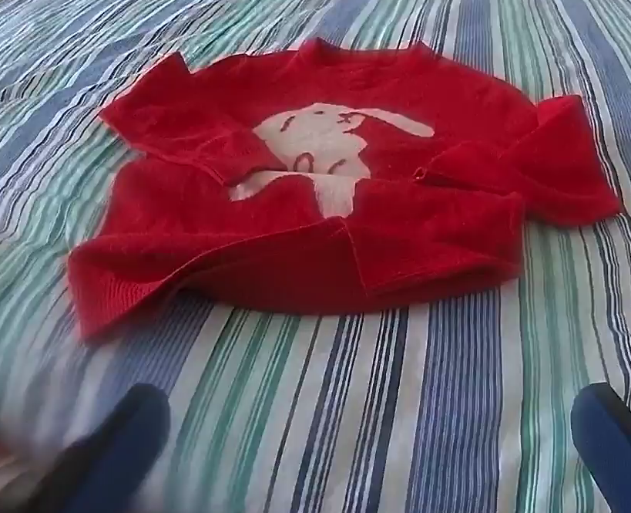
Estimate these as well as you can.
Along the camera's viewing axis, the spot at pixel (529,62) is 0.558 m out.
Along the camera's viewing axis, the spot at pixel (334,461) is 0.269 m out.
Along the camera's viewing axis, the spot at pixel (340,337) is 0.332 m out.
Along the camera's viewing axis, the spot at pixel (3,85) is 0.629 m out.
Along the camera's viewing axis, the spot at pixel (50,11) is 0.844 m out.
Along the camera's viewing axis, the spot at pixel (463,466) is 0.260 m out.
